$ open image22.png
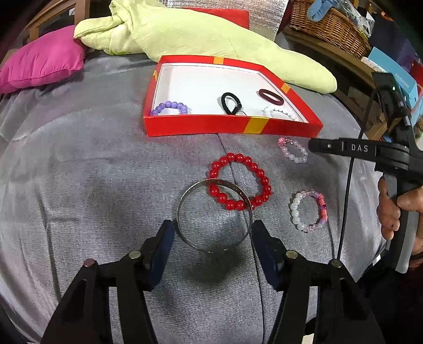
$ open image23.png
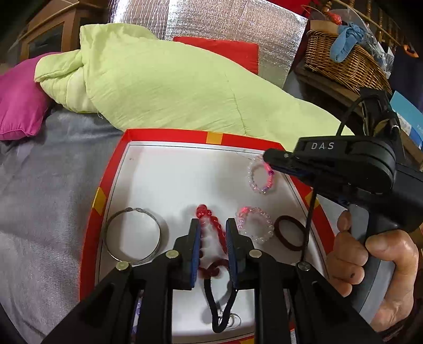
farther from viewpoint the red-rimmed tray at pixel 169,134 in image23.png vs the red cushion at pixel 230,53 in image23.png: red cushion
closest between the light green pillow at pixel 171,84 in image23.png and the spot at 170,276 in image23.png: spot at 170,276 in image23.png
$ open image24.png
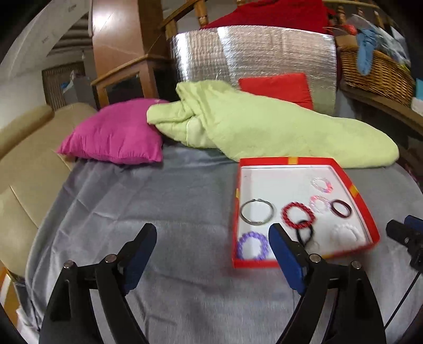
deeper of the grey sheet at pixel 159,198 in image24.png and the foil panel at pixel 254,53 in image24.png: foil panel
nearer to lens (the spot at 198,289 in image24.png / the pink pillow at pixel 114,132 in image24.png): spot at 198,289 in image24.png
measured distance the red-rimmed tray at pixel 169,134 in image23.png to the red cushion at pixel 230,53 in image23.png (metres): 0.633
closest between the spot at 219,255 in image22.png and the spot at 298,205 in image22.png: spot at 219,255 in image22.png
